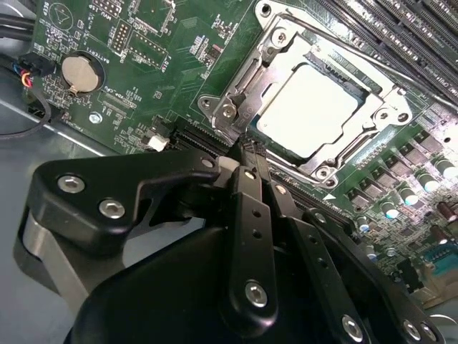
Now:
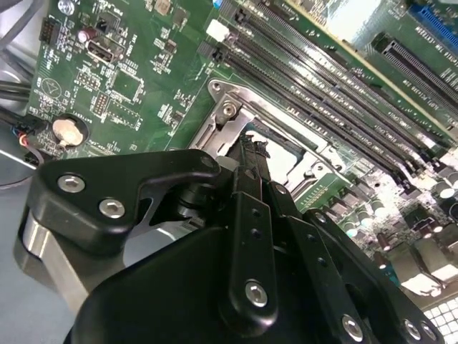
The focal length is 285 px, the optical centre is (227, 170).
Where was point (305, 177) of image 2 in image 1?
[363, 129]
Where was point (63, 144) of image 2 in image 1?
[74, 89]
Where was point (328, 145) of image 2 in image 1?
[395, 87]
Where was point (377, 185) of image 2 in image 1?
[447, 139]
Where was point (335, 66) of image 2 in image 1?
out of view
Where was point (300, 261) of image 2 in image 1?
on the gripper
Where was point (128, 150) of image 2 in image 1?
[151, 99]
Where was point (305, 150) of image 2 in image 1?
[368, 93]
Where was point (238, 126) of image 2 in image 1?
[290, 61]
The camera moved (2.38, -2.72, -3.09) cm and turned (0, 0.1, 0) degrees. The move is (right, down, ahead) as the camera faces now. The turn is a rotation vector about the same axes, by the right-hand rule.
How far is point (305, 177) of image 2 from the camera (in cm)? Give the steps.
Same point in image 1: (363, 129)
Lens distortion: small
Without the rotation = (363, 129) rotated by (0, -0.1, 0) degrees = (362, 129)
Shift in x = 362 - 305 = 57 px
Pixels from centre = 362 - 227 = 135 px
Depth = (focal length × move right - pixels from centre × move ahead) / shift = (285 × 2.38 - 135 × (-3.09)) / 57 = (678.3 - (-417.15)) / 57 = 1095.45 / 57 = 19.2 cm
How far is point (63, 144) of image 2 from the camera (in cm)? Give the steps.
Same point in image 1: (74, 89)
Lens distortion: small
Without the rotation = (74, 89) rotated by (0, -0.1, 0) degrees = (73, 89)
Shift in y = 89 - 144 = -55 px
Pixels from centre = 89 - 170 = -81 px
Depth = (focal length × move down - pixels from centre × move ahead) / shift = (285 × (-2.72) - (-81) × (-3.09)) / (-55) = (-775.2 - 250.29) / (-55) = -1025.49 / (-55) = 18.6 cm
